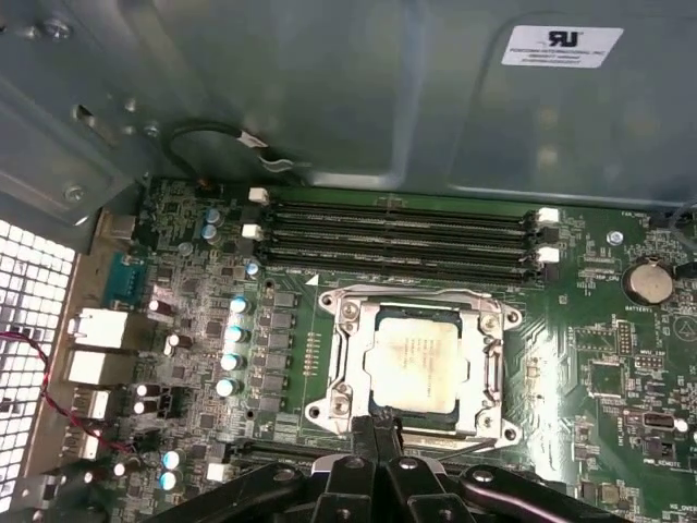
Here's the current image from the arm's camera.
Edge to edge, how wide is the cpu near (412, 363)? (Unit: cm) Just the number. 4.8
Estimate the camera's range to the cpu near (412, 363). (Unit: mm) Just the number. 210
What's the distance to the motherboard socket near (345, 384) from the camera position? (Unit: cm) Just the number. 21.3
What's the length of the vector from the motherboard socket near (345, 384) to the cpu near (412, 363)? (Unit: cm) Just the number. 3.4
